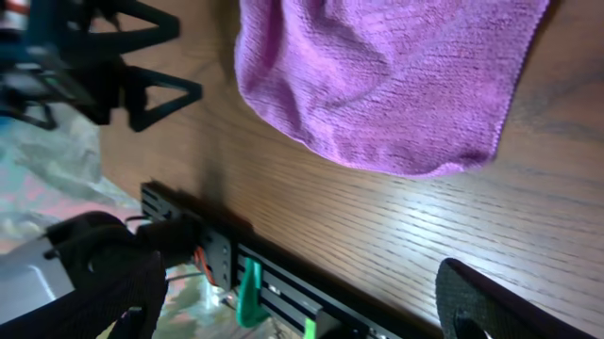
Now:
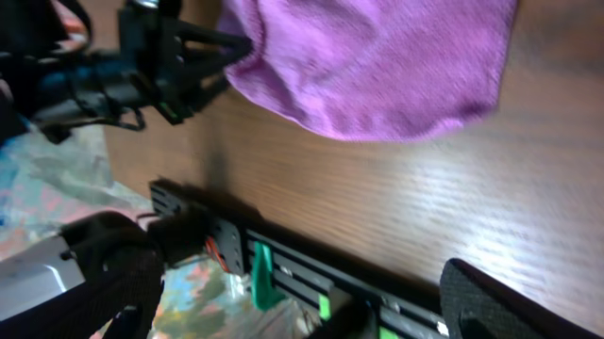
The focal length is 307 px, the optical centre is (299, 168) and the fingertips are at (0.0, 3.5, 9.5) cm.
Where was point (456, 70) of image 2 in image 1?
[462, 117]
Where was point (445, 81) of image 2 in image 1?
[451, 126]
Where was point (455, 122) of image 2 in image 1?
[456, 166]
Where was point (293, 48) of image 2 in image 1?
[307, 71]
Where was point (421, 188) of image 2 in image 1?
[418, 223]
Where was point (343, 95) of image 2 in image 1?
[352, 125]
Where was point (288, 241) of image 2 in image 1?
[280, 260]
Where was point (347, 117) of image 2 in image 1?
[354, 146]
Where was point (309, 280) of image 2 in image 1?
[296, 301]
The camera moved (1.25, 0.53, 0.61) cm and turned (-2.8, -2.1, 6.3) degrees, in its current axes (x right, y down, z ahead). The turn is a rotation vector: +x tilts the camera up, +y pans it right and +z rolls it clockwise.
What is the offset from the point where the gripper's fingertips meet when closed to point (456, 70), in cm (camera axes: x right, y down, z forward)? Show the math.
In image 1: (462, 117)
Lens distortion: small
Corrected for the turn = (462, 117) rotated by (2.8, 2.1, -6.3) degrees = (471, 81)
Parallax in x = 471 - 456 = 15 px
Pixels from centre = 471 - 299 = 172 px
Depth = (focal length × move right - pixels from centre × move ahead) / parallax = (307 × 1.25 - 172 × 0.61) / 15 = (383.75 - 104.92) / 15 = 278.83 / 15 = 18.6 cm
Right of the camera = (x - centre x) × depth / focal length = (456 - 299) × 18.6 / 307 = 9.5 cm
Down from the camera = (y - centre y) × depth / focal length = (70 - 168) × 18.6 / 307 = -5.9 cm
From the fingertips = (right, down, depth) - fingertips = (9.5, -5.9, 18.6) - (0.0, 3.5, 9.5) = (9.5, -9.4, 9.1) cm
Between the fingers? no
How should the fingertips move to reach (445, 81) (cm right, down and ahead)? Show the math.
In image 1: (451, 126)
Lens distortion: small
Corrected for the turn = (451, 126) rotated by (2.8, 2.1, -6.3) degrees = (460, 92)
Parallax in x = 460 - 445 = 15 px
Pixels from centre = 460 - 299 = 161 px
Depth = (focal length × move right - pixels from centre × move ahead) / parallax = (307 × 1.25 - 161 × 0.61) / 15 = (383.75 - 98.21) / 15 = 285.54 / 15 = 19.0 cm
Right of the camera = (x - centre x) × depth / focal length = (445 - 299) × 19.0 / 307 = 9.0 cm
Down from the camera = (y - centre y) × depth / focal length = (81 - 168) × 19.0 / 307 = -5.4 cm
From the fingertips = (right, down, depth) - fingertips = (9.0, -5.4, 19.0) - (0.0, 3.5, 9.5) = (9.0, -8.9, 9.5) cm
Between the fingers? no
